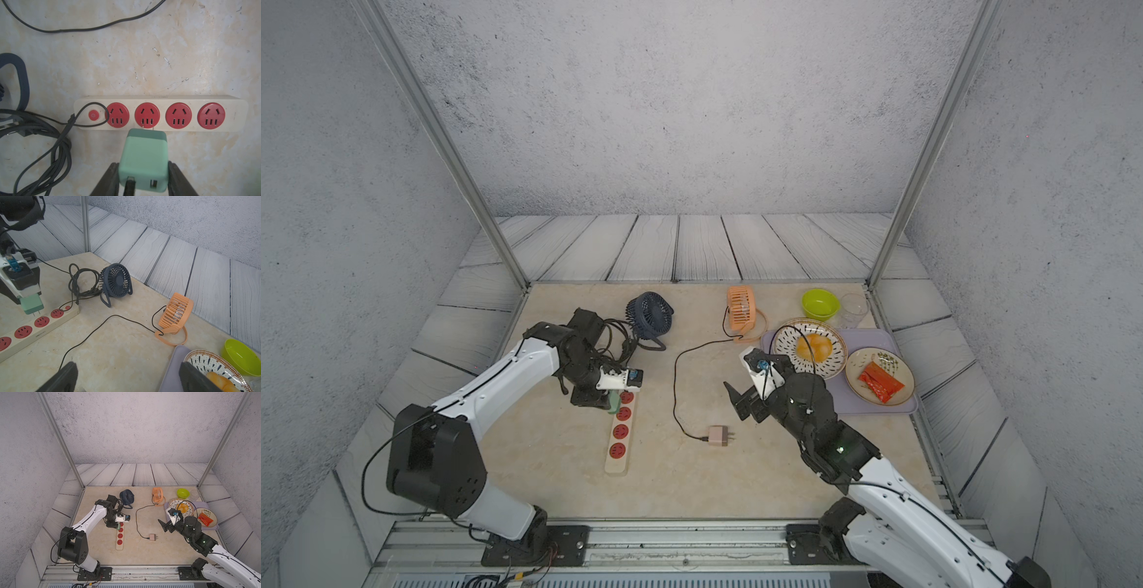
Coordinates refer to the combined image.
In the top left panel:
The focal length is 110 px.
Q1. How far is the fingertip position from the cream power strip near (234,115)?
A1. 6 inches.

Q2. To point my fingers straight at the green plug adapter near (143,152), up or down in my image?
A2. Up.

